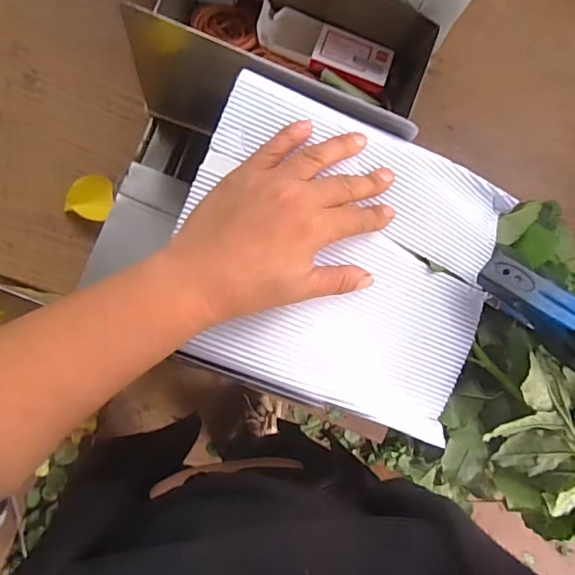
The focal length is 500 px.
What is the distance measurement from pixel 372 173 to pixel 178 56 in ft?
0.826

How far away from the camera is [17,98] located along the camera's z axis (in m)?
0.448

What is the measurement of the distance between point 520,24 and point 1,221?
0.533m

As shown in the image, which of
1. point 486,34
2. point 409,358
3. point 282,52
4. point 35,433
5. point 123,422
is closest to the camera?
point 35,433

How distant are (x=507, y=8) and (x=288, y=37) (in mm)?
239

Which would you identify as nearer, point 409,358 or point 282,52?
point 409,358

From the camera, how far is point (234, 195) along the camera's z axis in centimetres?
27.0

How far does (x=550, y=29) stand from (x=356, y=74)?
0.238 m

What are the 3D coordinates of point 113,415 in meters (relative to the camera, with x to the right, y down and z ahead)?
(-0.429, 0.314, 1.237)

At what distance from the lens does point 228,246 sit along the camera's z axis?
0.844 ft

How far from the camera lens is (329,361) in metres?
0.309

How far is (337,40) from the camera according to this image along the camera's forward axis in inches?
17.37

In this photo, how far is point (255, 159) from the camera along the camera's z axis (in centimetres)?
28.7

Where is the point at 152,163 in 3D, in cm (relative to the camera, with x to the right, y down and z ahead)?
(-12.0, -11.0, 44.4)

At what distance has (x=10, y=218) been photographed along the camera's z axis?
1.431 feet

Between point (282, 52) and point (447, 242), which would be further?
point (282, 52)

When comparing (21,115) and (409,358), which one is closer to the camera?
(409,358)

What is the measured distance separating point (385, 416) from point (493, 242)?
146 mm

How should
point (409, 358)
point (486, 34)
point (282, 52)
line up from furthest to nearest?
point (486, 34) → point (282, 52) → point (409, 358)

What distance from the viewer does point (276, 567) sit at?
0.258 metres

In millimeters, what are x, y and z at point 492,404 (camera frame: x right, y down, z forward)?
(144, 82, 352)

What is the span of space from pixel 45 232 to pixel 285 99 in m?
0.256

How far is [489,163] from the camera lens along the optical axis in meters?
0.499
